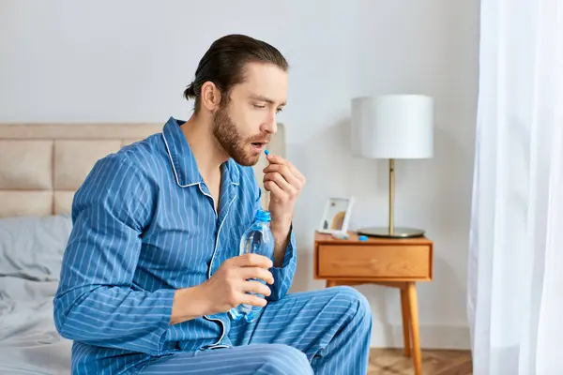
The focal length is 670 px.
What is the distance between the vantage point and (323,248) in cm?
279

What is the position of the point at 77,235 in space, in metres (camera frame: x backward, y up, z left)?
(-1.27, -0.09, 0.39)

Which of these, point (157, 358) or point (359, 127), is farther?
point (359, 127)

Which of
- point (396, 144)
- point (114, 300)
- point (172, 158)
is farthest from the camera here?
point (396, 144)

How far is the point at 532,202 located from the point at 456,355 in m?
1.61

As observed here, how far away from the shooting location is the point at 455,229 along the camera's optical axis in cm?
316

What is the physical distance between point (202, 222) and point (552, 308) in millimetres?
807

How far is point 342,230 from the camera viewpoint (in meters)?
2.92

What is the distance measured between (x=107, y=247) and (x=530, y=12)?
1.25m

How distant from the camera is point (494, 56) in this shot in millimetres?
2184

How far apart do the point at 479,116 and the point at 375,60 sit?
0.78 metres

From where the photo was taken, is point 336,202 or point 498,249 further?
point 336,202

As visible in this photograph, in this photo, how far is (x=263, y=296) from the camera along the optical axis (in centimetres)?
161

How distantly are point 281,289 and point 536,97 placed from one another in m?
0.79

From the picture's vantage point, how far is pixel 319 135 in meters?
3.17

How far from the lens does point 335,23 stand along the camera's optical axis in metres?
3.15

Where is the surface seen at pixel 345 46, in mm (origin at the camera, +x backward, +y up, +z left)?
(-3145, 658, -300)

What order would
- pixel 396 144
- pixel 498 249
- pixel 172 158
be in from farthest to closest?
pixel 396 144 → pixel 498 249 → pixel 172 158

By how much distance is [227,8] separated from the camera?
10.4ft

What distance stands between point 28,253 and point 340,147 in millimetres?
1450

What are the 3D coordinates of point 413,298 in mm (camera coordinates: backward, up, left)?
(-2781, -458, -544)

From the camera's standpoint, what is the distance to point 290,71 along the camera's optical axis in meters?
3.15
